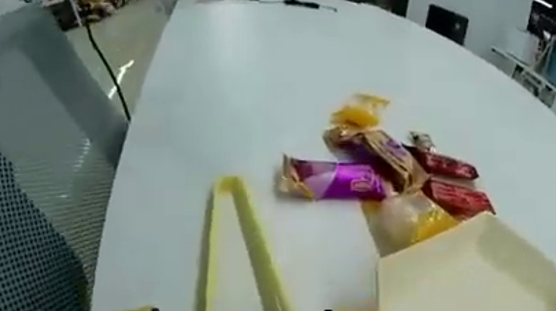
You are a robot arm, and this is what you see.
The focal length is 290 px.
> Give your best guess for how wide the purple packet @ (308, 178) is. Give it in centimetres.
About 2.5 centimetres.
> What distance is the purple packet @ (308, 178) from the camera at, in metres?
0.199 metres.
